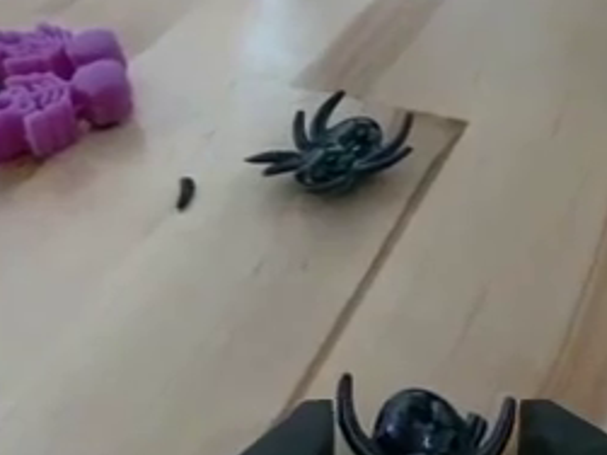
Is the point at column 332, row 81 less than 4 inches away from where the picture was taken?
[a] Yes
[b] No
b
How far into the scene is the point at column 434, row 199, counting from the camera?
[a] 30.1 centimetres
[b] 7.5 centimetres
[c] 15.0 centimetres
c
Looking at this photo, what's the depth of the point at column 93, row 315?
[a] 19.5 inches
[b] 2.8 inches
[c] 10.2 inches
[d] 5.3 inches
d
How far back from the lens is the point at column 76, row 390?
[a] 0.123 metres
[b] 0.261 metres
a
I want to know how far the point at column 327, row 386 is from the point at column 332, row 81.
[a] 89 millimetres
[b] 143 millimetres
a
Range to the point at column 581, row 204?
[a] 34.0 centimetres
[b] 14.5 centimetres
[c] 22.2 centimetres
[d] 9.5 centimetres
b
